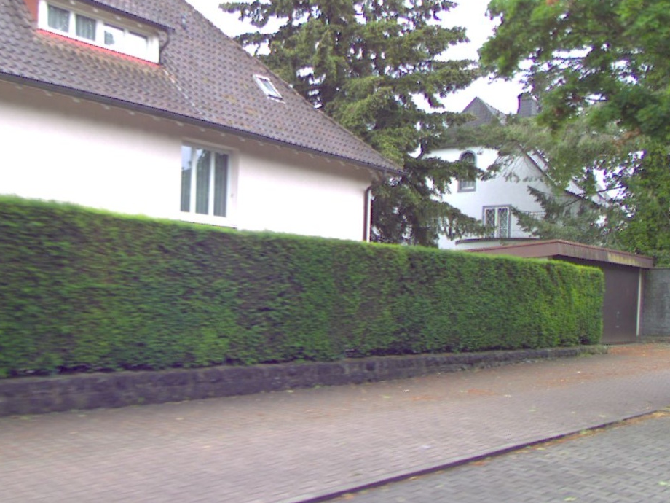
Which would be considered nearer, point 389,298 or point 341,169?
point 389,298

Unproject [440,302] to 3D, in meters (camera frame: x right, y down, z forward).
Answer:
(1.77, 0.88, 13.21)

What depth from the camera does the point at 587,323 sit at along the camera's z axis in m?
18.1

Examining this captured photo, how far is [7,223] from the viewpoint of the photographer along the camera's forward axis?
6.88 meters

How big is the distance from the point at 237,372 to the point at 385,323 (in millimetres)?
3441

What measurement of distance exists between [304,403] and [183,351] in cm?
159

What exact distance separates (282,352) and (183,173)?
25.1 ft

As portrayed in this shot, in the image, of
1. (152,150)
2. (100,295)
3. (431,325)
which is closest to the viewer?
(100,295)

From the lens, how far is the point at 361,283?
11.5 meters

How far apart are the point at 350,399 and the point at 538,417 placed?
2148 mm

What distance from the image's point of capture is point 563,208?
94.9ft

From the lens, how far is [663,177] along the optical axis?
27.9 metres

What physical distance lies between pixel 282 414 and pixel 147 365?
1.79 metres

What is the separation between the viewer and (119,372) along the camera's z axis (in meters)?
7.84

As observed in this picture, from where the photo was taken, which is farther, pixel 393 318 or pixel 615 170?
pixel 615 170

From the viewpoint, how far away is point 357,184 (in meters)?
20.9

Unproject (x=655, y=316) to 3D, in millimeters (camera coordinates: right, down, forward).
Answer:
(10534, 2154, 26805)

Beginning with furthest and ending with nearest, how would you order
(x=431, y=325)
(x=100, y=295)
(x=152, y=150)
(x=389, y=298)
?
1. (x=152, y=150)
2. (x=431, y=325)
3. (x=389, y=298)
4. (x=100, y=295)

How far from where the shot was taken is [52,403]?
7.07 metres

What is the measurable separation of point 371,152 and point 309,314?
36.1 feet

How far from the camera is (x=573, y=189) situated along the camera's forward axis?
1348 inches

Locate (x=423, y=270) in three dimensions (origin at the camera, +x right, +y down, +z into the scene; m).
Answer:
(1.45, 0.32, 12.86)

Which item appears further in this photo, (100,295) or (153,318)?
(153,318)
